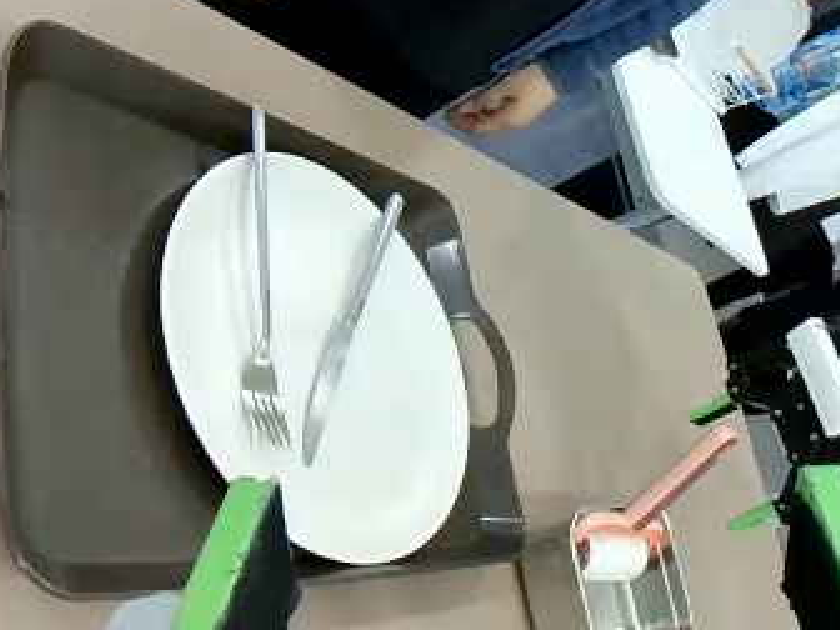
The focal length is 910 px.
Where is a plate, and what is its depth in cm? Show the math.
Pixel: (376, 493)
Edges: (218, 166), (410, 551)
Apparent span = √((410 - 218)² + (551 - 166)²) = 430 px
Real span ≈ 25.1 cm
Depth = focal length · real span / apparent span = 910 · 25.1 / 430 = 53.1 cm
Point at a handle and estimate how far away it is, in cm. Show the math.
Pixel: (721, 436)
Edges: (630, 522), (733, 427)
Apparent span = √((733 - 630)² + (522 - 427)²) = 140 px
Real span ≈ 10.7 cm
Depth = focal length · real span / apparent span = 910 · 10.7 / 140 = 69.5 cm
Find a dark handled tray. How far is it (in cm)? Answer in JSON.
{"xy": [111, 486], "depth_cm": 38.4}
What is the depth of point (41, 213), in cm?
40.3
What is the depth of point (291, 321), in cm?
52.2
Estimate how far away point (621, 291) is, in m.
1.024
